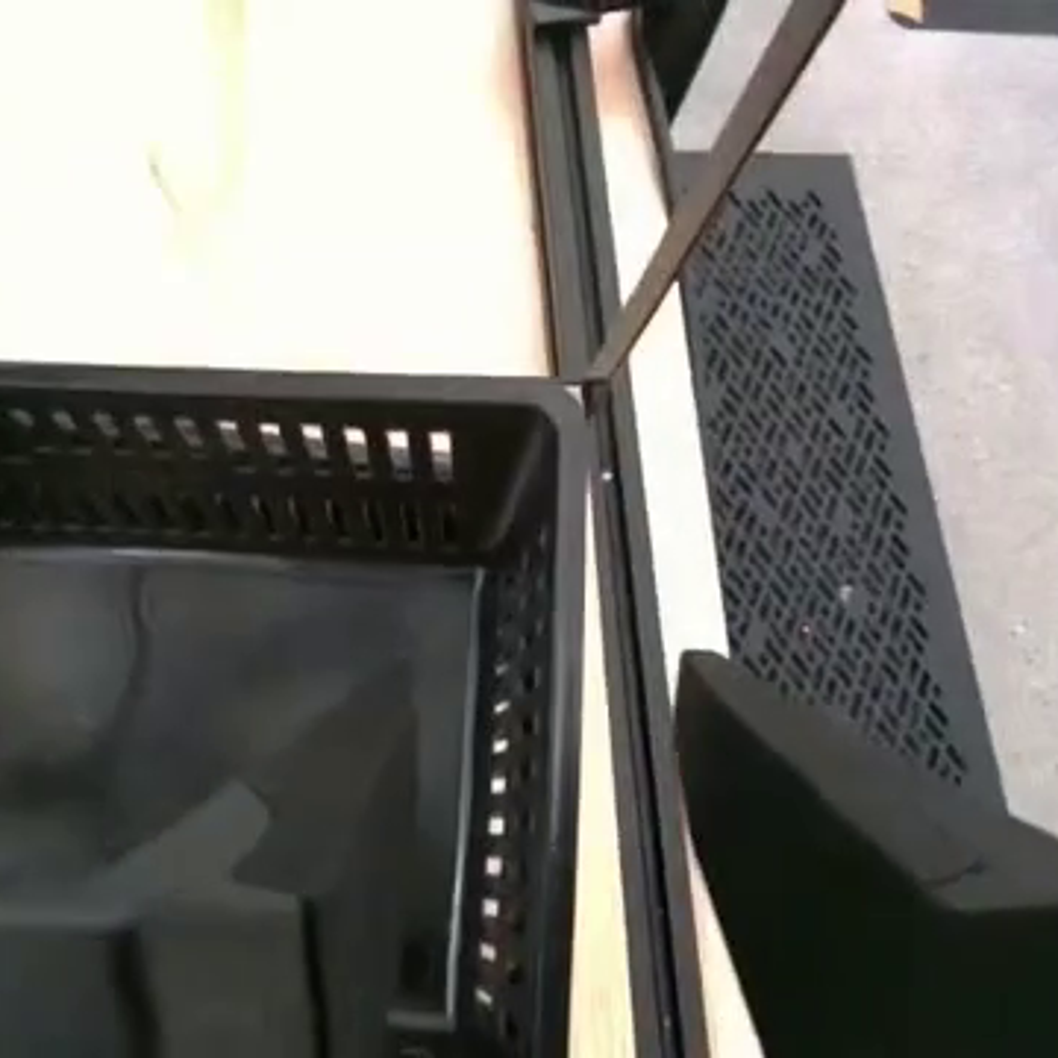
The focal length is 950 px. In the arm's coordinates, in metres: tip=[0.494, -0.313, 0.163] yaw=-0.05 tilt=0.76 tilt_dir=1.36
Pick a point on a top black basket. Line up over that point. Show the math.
Top black basket: at (92, 636)
Spot straight below the gripper: (391, 826)
Offset right in the image ≈ -0.073 m
Offset up in the image ≈ 0.032 m
Image right, in the arm's axes = (cos(yaw), sin(yaw)) = (cos(-0.05), sin(-0.05)) = (0.999, -0.050)
Image up, in the arm's axes = (-sin(yaw), cos(yaw)) = (0.050, 0.999)
Move = offset right * image right + offset up * image up = -0.073 * (0.999, -0.050) + 0.032 * (0.050, 0.999) = (-0.071, 0.036) m
New position = tip + move = (0.494, -0.313) + (-0.071, 0.036) = (0.423, -0.277) m
Distance to move = sqrt((-0.071)^2 + 0.036^2) = 0.080 m
Lined up before moving (within 0.02 m)? 0.080 >= 0.02, so no
